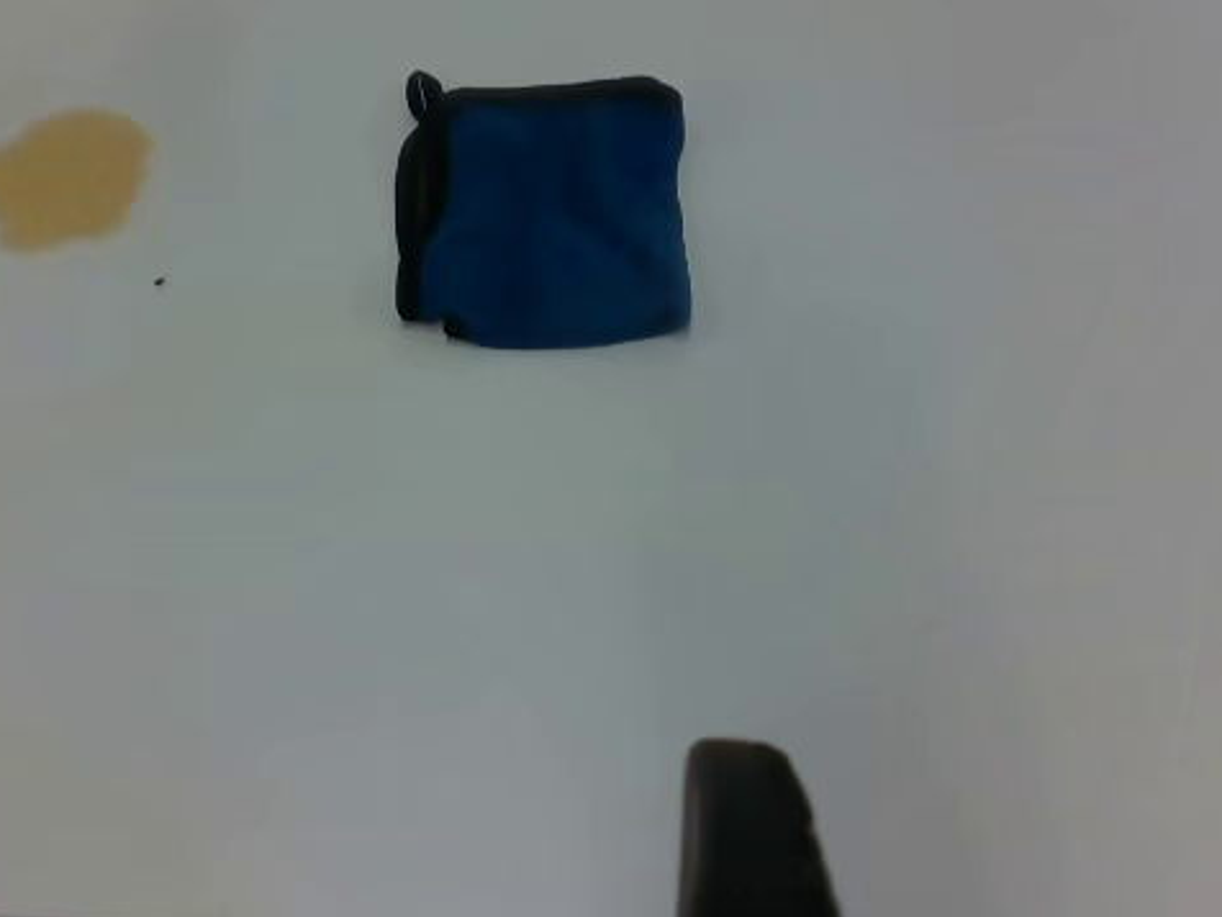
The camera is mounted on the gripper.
Query: Hmm, which would you say is smaller in real life, the blue rag or the tea stain?
a. the tea stain b. the blue rag
Result: a.
Query: Please say whether the tea stain appears left or right of the blue rag in the photo.
a. right b. left
Result: b.
